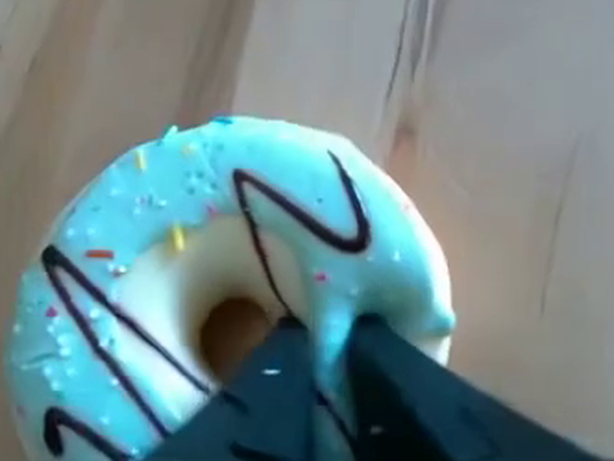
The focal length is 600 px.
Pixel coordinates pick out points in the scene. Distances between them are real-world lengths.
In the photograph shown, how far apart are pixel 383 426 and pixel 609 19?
10.1 centimetres

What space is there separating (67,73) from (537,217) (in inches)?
4.94

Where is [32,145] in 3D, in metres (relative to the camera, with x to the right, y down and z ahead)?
(-0.074, -0.023, 0.158)

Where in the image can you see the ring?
(326,332)

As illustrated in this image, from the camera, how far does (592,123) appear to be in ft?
0.41

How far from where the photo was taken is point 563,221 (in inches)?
4.71

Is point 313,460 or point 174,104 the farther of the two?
point 174,104

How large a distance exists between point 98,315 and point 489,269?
7.4cm

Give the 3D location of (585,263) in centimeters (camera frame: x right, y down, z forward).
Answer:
(5.3, 0.6, 11.6)

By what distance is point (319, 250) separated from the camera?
9.5 cm

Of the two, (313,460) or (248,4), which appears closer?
(313,460)

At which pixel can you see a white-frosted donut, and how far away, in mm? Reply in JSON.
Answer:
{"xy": [232, 300], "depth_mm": 106}

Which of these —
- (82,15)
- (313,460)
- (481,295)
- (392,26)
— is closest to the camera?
(313,460)

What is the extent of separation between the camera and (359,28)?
14.3 cm

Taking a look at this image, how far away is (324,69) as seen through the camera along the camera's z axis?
0.467 feet

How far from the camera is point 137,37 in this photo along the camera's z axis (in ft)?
0.52

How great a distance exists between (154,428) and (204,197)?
1.49 inches

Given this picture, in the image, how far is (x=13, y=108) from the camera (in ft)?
0.53

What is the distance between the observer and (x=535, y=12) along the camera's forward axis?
0.13 metres
